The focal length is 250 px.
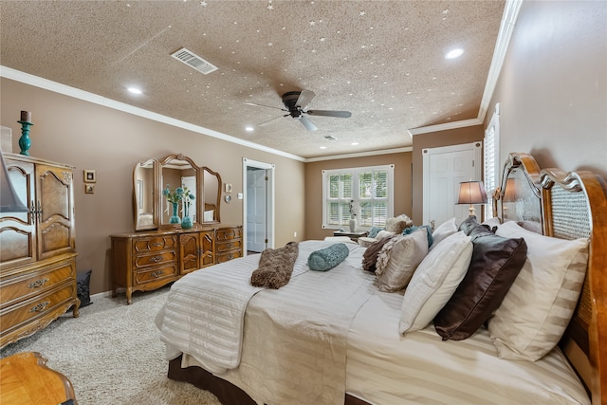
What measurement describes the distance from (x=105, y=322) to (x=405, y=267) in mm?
2913

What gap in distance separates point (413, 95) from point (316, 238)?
471 cm

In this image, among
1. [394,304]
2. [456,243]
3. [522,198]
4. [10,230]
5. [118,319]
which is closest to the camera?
[456,243]

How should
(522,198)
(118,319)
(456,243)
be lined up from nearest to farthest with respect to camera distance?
(456,243)
(522,198)
(118,319)

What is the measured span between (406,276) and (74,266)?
10.4ft

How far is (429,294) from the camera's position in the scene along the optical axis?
1.04 meters

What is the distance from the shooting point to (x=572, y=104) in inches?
40.6

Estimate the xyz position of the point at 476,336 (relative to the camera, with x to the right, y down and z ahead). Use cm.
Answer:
(69, 53, 100)

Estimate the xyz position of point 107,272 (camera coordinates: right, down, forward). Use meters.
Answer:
(-2.53, 0.91, 3.25)

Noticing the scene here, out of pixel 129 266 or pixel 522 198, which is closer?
pixel 522 198

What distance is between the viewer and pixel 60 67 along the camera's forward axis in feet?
8.03

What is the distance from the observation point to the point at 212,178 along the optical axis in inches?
180

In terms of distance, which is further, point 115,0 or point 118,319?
point 118,319

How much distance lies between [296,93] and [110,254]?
3.12 metres

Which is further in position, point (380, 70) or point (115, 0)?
point (380, 70)

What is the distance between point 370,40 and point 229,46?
1156 mm

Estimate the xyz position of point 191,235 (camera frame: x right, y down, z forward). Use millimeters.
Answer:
(-1637, 484, 3662)

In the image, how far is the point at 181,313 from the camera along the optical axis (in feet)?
5.17

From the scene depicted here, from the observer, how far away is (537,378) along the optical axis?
788mm

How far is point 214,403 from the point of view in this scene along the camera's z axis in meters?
1.54

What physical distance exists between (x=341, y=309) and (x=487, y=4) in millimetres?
2150

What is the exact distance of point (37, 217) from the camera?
2.22 meters

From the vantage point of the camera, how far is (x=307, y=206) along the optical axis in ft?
23.5
